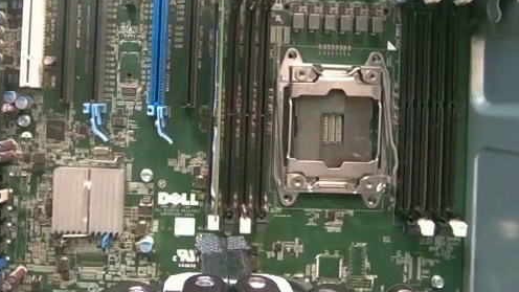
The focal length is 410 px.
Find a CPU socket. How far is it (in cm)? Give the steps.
Pixel: (333, 117)
Opposite edges: (334, 193), (337, 65)
Size in the image = √((337 - 334)² + (193 - 65)²) = 128 px
Actual size ≈ 8.5 cm
Depth = focal length × actual size / size in the image = 410 × 8.5 / 128 = 27.2 cm
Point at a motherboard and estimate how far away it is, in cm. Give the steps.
Pixel: (238, 74)
Opposite edges: (4, 97), (466, 108)
Size in the image = √((466 - 4)² + (108 - 97)²) = 462 px
Actual size ≈ 30.9 cm
Depth = focal length × actual size / size in the image = 410 × 30.9 / 462 = 27.4 cm
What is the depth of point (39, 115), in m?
0.276
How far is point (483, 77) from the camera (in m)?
0.271
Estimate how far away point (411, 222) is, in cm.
26.0
